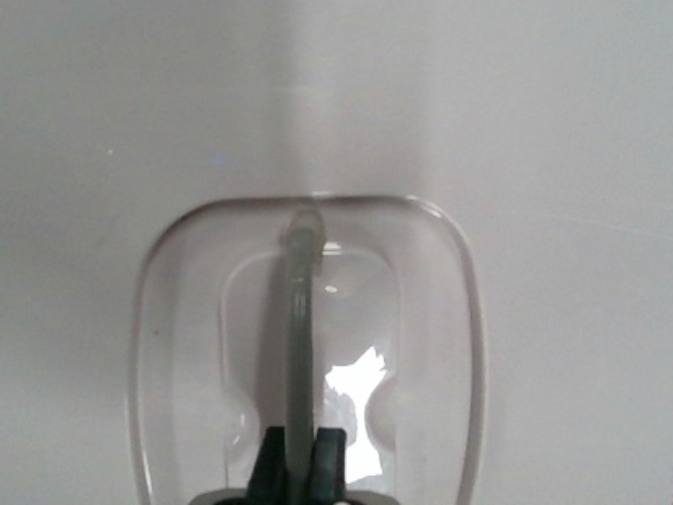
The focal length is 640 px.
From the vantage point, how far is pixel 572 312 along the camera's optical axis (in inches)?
7.60

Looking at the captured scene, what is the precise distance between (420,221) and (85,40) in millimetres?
102

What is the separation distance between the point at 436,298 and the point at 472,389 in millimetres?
31

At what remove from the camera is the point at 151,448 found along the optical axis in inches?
7.28

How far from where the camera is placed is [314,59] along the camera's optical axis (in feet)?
0.552

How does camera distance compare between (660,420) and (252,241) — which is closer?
(252,241)

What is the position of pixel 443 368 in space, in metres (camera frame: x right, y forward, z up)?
(0.032, 0.189, -0.035)

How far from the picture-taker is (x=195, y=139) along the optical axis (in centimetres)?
16.8

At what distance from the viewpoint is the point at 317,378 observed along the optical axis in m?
0.183

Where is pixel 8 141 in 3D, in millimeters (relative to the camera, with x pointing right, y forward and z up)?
(-87, 169, 30)

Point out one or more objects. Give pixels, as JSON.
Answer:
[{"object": "upright clear handle", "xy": [299, 324]}]

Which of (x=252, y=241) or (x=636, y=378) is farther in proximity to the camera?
(x=636, y=378)

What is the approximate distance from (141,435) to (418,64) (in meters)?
0.131

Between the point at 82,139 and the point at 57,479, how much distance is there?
0.099m

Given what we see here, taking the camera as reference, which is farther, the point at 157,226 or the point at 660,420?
the point at 660,420

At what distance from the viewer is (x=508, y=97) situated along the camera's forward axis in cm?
17.7

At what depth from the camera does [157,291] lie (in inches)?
7.02

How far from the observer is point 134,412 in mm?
183
